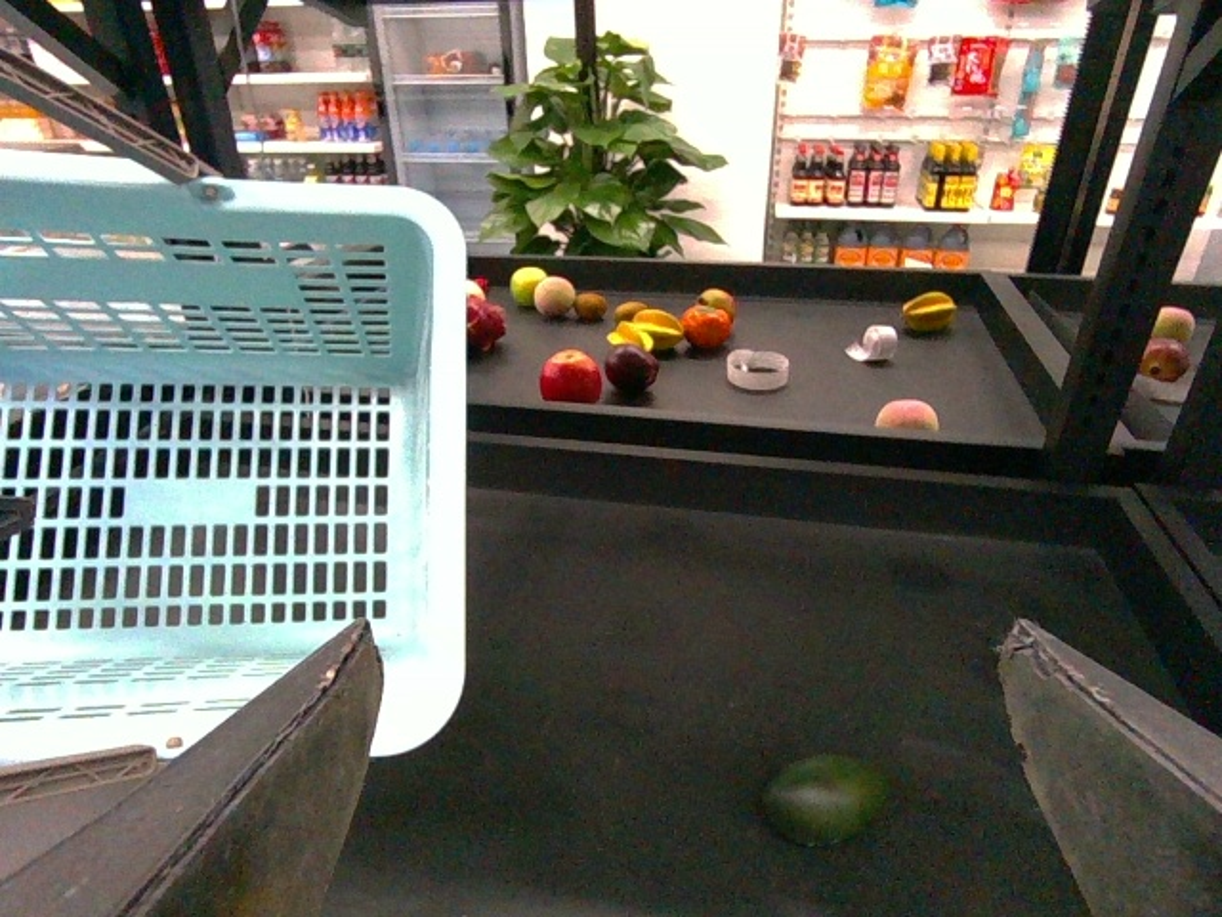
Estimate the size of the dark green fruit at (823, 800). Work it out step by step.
True size ≈ 8.5 cm
Edge pixels: (762, 800), (884, 800)
Size in the image = 884 − 762 = 122 px
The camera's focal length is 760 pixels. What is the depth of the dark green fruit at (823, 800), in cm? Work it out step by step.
Depth = focal length × true size / size in the image = 760 × 8.5 / 122 = 53.0 cm
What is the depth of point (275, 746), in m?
0.074
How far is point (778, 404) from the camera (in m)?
1.112
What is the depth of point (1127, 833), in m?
0.077
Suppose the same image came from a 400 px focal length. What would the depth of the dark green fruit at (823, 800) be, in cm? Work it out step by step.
Depth = focal length × true size / size in the image = 400 × 8.5 / 122 = 27.9 cm
